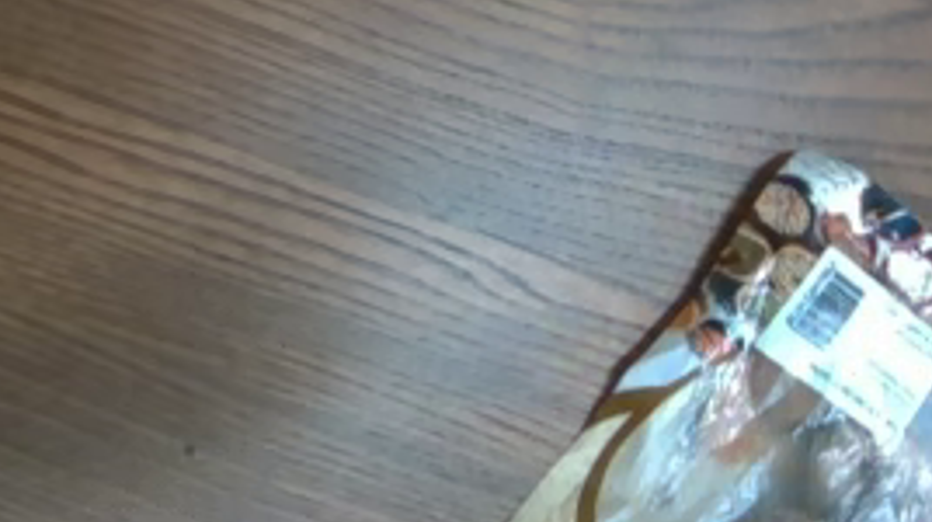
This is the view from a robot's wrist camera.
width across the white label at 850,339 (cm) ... 4.9
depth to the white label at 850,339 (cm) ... 34.8
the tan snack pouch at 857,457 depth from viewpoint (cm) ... 34.4
